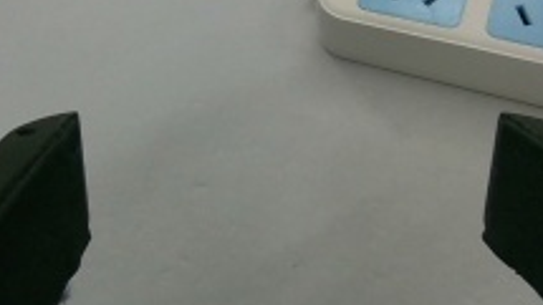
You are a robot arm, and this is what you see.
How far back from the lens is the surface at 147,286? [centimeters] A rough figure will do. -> 17 centimeters.
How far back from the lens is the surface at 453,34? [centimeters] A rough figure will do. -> 18 centimeters.
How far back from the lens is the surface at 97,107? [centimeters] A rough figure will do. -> 20 centimeters.
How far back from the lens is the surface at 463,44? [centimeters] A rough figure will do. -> 17 centimeters.
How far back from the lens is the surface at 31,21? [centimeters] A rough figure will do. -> 22 centimeters.
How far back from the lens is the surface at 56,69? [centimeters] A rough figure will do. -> 21 centimeters.
